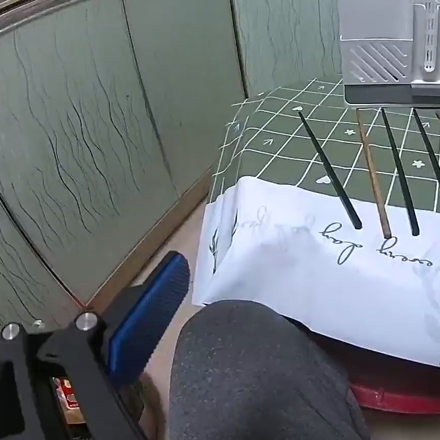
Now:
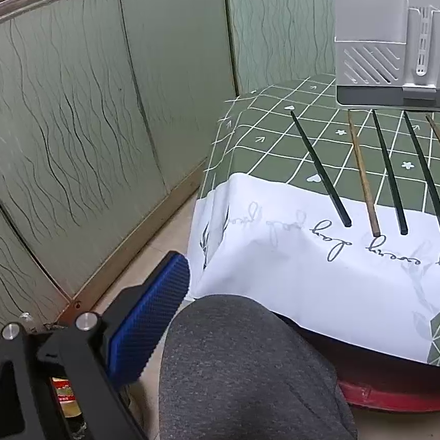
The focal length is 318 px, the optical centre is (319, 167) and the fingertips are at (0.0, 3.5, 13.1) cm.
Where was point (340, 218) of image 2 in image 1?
[350, 220]
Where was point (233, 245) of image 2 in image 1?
[243, 249]
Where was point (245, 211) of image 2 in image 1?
[254, 215]
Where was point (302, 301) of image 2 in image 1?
[313, 305]
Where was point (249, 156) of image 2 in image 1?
[258, 159]
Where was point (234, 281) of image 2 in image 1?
[244, 286]
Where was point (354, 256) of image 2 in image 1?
[365, 258]
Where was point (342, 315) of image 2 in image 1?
[354, 318]
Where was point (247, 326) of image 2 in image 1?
[256, 332]
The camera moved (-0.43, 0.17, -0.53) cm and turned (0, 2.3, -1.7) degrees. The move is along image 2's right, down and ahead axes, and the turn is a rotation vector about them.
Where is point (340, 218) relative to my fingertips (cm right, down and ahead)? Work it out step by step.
Match in image 1: (350, 220)
Lens distortion: small
Without the rotation = (350, 220) rotated by (0, -2.3, 1.7) degrees = (336, 221)
Parallax in x = 336 - 340 = -4 px, too small to triangulate
Depth ≈ 29.3 cm
Right of the camera = (x - centre x) × depth / focal length = (340 - 319) × 29.3 / 318 = 1.9 cm
Down from the camera = (y - centre y) × depth / focal length = (218 - 167) × 29.3 / 318 = 4.7 cm
From the fingertips = (right, down, depth) - fingertips = (1.9, 4.7, 29.3) - (0.0, 3.5, 13.1) = (1.9, 1.2, 16.2) cm
Between the fingers? no
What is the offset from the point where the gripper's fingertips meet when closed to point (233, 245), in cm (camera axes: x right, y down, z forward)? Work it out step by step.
Match in image 1: (243, 249)
Lens distortion: small
Without the rotation = (243, 249) rotated by (0, -2.3, 1.7) degrees = (227, 247)
Parallax in x = 227 - 233 = -6 px, too small to triangulate
Depth ≈ 28.6 cm
Right of the camera ≈ -8.0 cm
Down from the camera ≈ 7.3 cm
From the fingertips = (right, down, depth) - fingertips = (-8.0, 7.3, 28.6) - (0.0, 3.5, 13.1) = (-8.0, 3.8, 15.5) cm
Between the fingers? no
